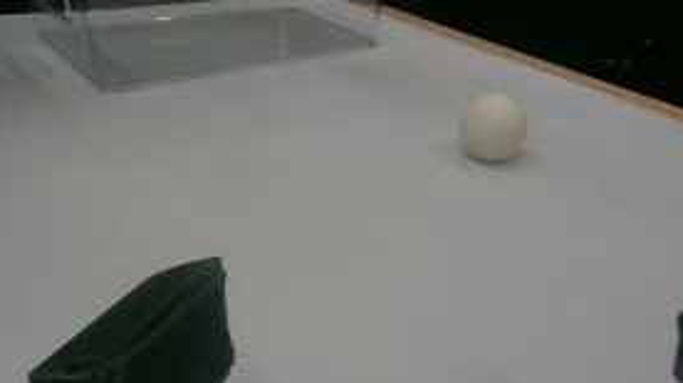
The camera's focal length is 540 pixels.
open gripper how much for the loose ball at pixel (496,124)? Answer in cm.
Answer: about 3.7 cm
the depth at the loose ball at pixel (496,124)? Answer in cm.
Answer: about 30.5 cm
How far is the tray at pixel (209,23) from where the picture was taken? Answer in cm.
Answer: about 38.7 cm
